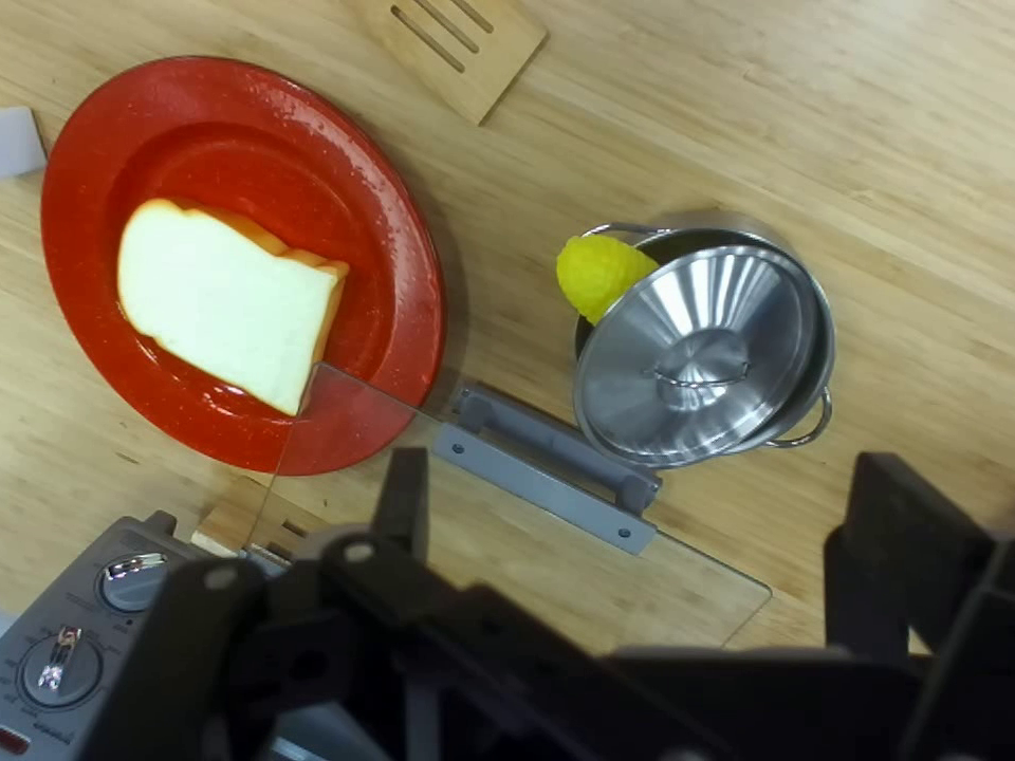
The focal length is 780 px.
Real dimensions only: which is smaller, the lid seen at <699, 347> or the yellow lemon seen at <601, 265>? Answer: the yellow lemon
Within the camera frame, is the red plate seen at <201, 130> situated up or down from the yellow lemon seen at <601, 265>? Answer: up
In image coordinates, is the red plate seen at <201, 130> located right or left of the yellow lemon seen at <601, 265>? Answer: left
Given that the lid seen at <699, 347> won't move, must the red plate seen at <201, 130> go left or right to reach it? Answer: right
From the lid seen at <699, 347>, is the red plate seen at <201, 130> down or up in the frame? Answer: up
